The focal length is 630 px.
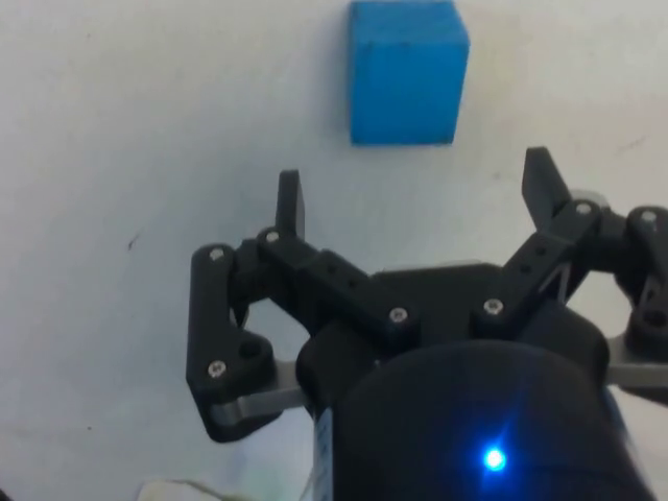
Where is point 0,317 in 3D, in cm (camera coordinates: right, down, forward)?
(-23.0, 3.8, 43.9)

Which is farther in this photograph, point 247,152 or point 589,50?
point 247,152

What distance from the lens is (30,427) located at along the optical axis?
523 mm

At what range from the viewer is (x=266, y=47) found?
0.315 meters

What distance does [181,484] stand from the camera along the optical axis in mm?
572

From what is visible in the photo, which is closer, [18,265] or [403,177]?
[403,177]

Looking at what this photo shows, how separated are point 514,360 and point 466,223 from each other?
0.280 m

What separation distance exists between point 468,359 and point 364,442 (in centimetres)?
2.5

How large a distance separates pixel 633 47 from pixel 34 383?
1.501ft

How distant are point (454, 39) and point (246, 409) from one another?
189mm

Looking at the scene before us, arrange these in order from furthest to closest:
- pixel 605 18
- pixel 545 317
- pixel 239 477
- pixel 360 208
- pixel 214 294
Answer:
pixel 239 477, pixel 360 208, pixel 605 18, pixel 214 294, pixel 545 317

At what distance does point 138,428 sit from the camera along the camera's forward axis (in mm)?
525

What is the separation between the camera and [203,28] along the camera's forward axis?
0.309 metres

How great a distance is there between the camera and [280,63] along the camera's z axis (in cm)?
32.1

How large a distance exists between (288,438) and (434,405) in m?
0.449

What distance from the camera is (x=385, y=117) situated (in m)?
0.286

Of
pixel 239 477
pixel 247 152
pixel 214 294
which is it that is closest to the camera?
pixel 214 294

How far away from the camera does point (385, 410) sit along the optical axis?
0.371 ft

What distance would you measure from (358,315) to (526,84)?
0.773 ft

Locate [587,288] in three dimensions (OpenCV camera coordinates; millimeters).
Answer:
(168, 18, 429)

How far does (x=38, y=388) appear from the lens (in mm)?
491

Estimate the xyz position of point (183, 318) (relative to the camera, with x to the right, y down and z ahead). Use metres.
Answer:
(-0.106, 0.040, 0.442)

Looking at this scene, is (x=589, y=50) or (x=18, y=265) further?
(x=18, y=265)
